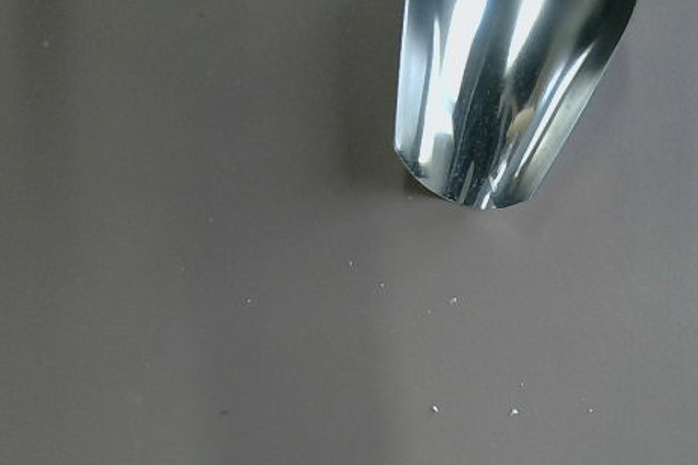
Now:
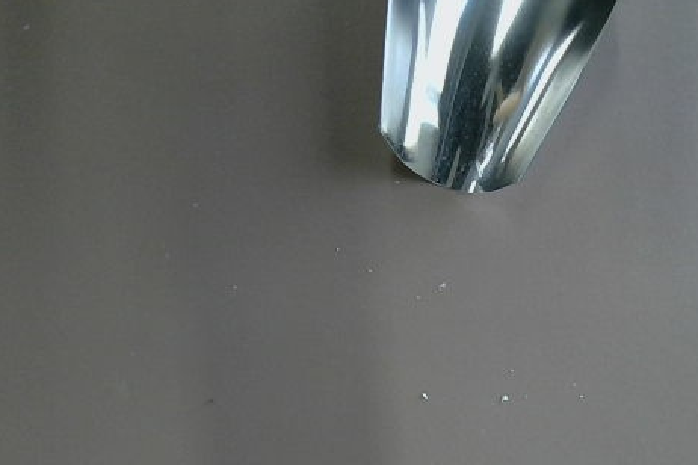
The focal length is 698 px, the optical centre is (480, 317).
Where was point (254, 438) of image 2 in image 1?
[266, 450]
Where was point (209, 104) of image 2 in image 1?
[224, 120]
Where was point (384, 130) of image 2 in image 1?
[398, 147]
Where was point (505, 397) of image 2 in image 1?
[515, 411]
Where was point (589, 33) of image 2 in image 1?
[602, 53]
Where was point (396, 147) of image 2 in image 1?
[409, 163]
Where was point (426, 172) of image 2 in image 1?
[439, 189]
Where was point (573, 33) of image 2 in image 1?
[586, 52]
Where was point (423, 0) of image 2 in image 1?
[438, 21]
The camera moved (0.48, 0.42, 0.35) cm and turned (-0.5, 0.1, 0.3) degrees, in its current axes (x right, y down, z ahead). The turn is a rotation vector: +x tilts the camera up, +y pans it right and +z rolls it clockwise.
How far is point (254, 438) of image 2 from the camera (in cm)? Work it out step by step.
In image 1: (266, 450)
Lens distortion: small
Without the rotation = (266, 450) rotated by (0.5, -0.1, -0.3) degrees = (266, 445)
Parallax in x = 266 - 254 = 12 px
Pixels from centre = 266 - 480 = -214 px
Depth = (focal length × move right - pixels from centre × move ahead) / parallax = (698 × 0.48 - (-214) × 0.35) / 12 = (335.04 - (-74.9)) / 12 = 409.94 / 12 = 34.2 cm
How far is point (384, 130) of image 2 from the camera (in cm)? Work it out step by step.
In image 1: (398, 147)
Lens distortion: small
Without the rotation = (398, 147) rotated by (0.5, -0.1, -0.3) degrees = (396, 141)
Parallax in x = 396 - 384 = 12 px
Pixels from centre = 396 - 480 = -84 px
Depth = (focal length × move right - pixels from centre × move ahead) / parallax = (698 × 0.48 - (-84) × 0.35) / 12 = (335.04 - (-29.4)) / 12 = 364.44 / 12 = 30.4 cm
